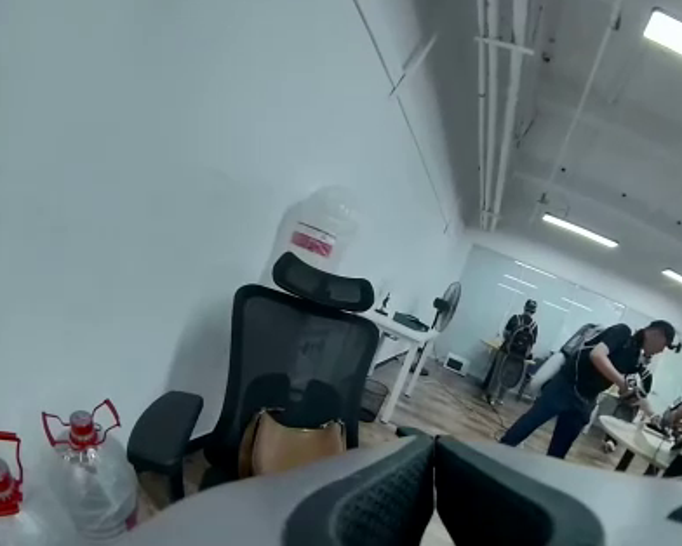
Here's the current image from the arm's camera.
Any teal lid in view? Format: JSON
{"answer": false}
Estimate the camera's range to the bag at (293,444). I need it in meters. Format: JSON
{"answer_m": 0.7}
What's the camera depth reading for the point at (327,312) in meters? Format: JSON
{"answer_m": 1.0}
